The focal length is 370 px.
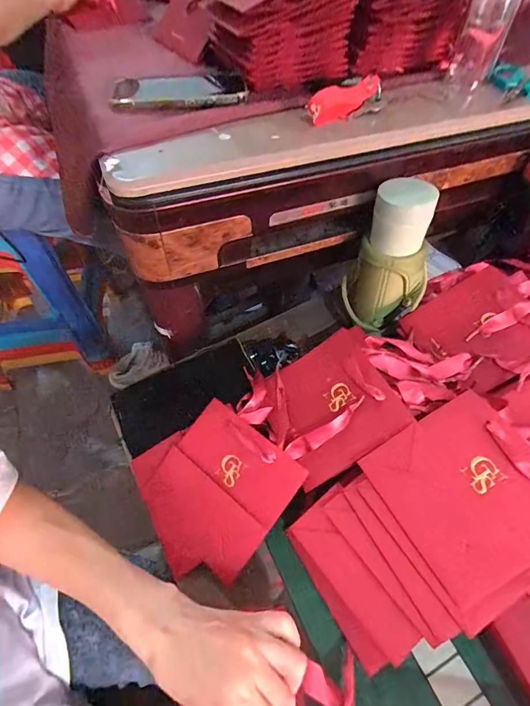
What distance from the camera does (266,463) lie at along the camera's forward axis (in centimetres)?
40.4

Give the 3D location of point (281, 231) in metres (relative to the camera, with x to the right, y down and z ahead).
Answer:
(0.021, -0.148, 0.451)

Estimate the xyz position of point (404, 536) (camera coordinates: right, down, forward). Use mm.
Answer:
(127, 169, 341)

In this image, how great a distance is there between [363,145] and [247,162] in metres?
0.139

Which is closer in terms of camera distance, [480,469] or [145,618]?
[145,618]

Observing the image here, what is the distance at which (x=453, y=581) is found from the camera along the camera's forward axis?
313 mm

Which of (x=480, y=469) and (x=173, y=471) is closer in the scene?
(x=480, y=469)

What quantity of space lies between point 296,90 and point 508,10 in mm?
257

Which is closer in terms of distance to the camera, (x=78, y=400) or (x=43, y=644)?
(x=43, y=644)

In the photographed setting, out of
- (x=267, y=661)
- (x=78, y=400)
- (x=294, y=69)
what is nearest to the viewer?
(x=267, y=661)

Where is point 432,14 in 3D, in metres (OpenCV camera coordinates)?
(0.215, -0.434, 0.476)

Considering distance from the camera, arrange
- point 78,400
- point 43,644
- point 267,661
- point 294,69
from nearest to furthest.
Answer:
point 267,661 → point 43,644 → point 294,69 → point 78,400

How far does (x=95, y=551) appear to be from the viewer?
320mm

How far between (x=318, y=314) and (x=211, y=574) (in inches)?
15.23

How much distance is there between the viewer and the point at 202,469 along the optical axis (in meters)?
0.422

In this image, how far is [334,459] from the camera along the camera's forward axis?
396 millimetres

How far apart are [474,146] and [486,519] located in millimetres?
433

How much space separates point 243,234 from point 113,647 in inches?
18.50

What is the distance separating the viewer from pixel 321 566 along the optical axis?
14.11 inches

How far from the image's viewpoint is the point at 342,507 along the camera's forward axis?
37.2cm

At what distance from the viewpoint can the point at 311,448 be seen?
16.19 inches

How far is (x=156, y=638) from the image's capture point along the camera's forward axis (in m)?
0.281

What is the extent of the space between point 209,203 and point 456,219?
406 mm
